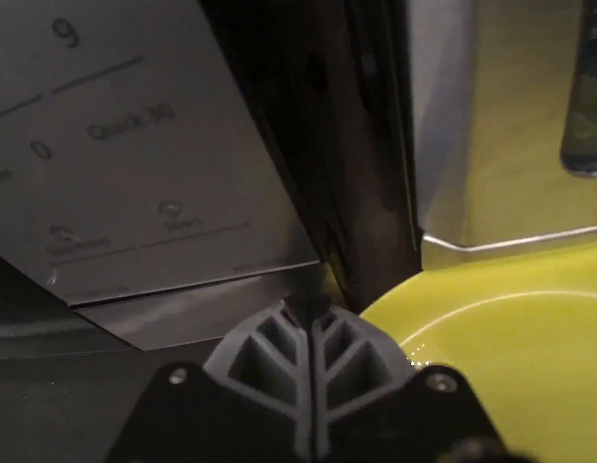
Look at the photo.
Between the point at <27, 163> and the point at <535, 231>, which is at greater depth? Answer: the point at <535, 231>
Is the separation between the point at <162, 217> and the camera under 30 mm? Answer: no
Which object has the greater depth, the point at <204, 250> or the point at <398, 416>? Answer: the point at <204, 250>
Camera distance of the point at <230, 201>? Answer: 80 mm
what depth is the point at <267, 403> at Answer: 74 mm
